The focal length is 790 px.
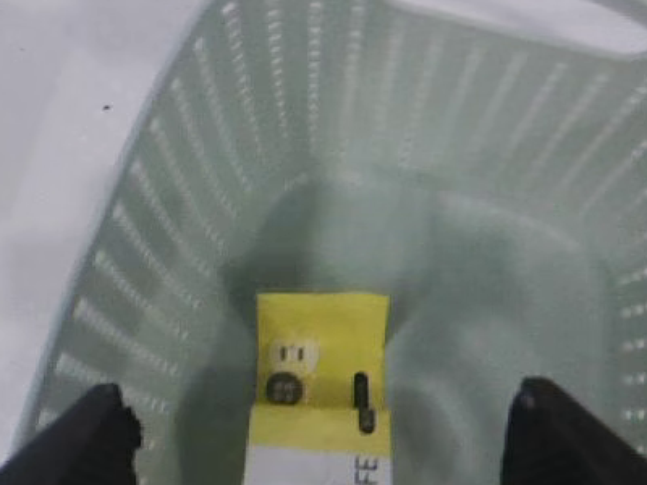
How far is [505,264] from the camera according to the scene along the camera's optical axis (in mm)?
258

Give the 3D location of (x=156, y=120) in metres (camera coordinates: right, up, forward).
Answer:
(-0.037, 0.027, 0.177)

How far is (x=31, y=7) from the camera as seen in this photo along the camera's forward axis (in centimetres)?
28.0

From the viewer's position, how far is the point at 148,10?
0.282 metres

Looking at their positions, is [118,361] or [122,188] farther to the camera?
[118,361]

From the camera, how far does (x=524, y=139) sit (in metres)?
0.235

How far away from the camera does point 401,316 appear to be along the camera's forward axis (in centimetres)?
25.3

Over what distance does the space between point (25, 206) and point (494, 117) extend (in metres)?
0.151

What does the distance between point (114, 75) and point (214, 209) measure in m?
0.074

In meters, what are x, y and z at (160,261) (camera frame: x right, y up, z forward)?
(-0.042, -0.005, 0.204)

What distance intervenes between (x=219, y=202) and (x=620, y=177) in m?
0.118

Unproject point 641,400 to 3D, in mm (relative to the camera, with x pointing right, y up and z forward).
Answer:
(90, -45, 227)

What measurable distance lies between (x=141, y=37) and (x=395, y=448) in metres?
0.163

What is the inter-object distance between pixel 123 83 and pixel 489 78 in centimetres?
12.8

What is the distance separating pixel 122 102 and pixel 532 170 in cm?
13.8

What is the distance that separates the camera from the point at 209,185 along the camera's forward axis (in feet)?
0.735

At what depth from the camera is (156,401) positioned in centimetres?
22.8

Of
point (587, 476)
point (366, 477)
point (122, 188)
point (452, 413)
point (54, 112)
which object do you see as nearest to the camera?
point (587, 476)

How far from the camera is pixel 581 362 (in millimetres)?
248

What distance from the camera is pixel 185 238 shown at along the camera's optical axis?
0.218 m

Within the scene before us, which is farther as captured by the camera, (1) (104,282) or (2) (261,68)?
(2) (261,68)

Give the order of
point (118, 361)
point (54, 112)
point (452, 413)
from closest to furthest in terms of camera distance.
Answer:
point (118, 361) < point (452, 413) < point (54, 112)

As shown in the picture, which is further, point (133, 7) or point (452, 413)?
point (133, 7)
